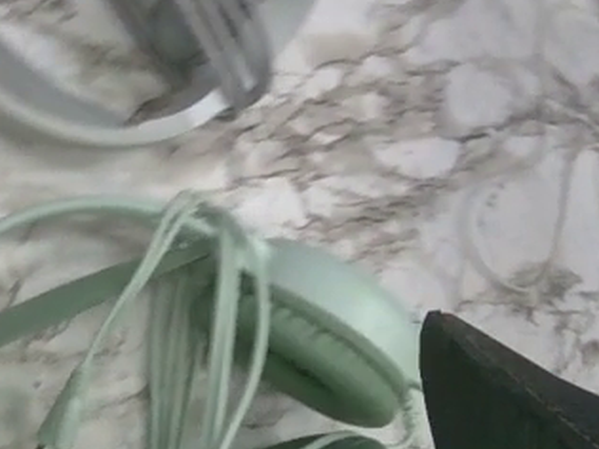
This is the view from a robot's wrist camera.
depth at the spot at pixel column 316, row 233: 45.8 centimetres
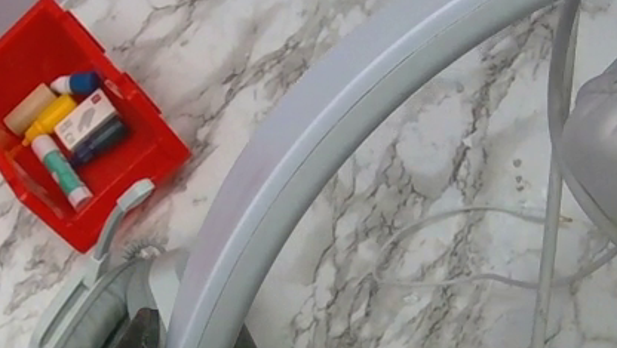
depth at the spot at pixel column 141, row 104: 47.7 centimetres
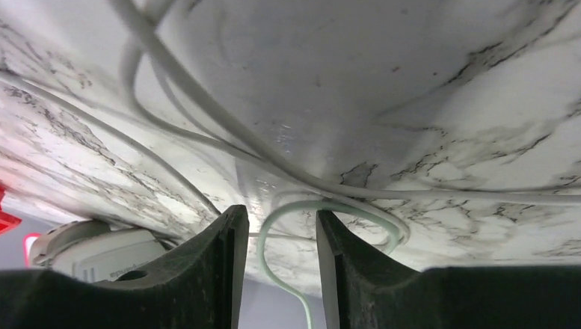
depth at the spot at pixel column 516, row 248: 13.7 centimetres
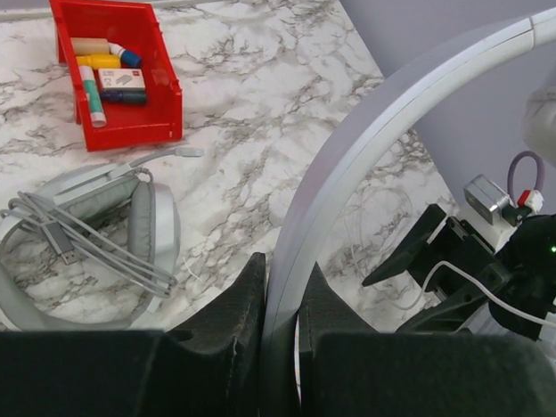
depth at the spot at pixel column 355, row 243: 65.7 centimetres
